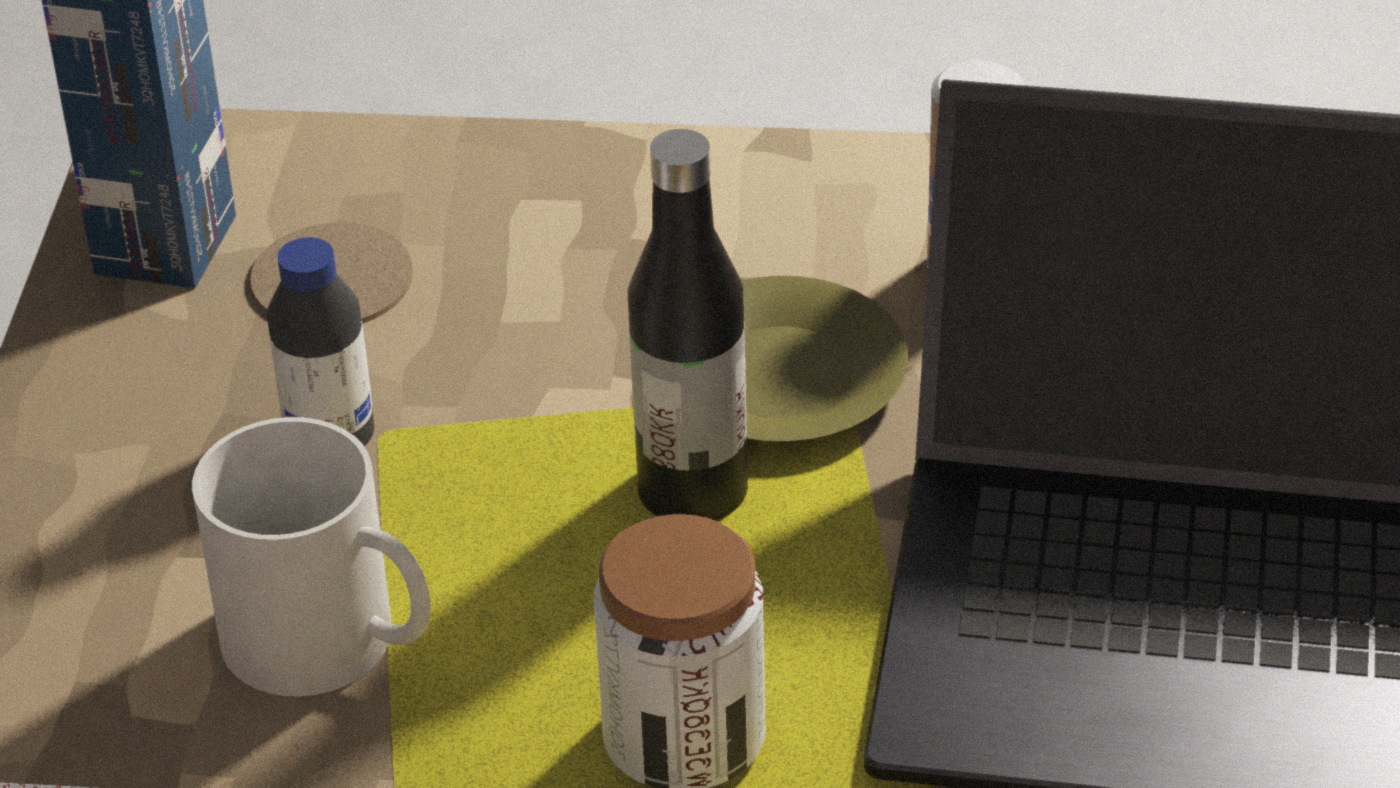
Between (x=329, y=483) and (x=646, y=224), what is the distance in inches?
13.55

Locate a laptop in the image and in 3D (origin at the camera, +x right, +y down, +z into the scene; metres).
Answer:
(1152,450), at (0.242, 0.030, 1.756)

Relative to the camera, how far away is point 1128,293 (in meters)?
1.734

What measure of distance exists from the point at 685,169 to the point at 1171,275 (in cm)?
28.0

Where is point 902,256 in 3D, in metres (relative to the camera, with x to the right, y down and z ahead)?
(0.119, -0.081, 1.928)

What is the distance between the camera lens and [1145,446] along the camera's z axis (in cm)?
175.6

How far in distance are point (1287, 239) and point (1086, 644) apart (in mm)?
239

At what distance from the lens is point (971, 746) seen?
1621 millimetres

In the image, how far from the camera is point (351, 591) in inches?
64.74

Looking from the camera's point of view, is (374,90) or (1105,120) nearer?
(1105,120)

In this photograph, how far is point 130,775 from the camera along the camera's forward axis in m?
1.638

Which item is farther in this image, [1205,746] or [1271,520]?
[1271,520]

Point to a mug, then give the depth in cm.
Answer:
(304, 581), 162.3 cm

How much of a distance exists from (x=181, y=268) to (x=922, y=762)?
569mm

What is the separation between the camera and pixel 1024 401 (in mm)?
1760

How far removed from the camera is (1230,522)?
1.735 meters

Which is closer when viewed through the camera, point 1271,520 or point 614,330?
point 1271,520

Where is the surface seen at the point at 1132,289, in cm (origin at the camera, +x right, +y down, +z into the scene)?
(22.8, -5.5, 173.3)

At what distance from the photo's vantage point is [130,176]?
187.6cm
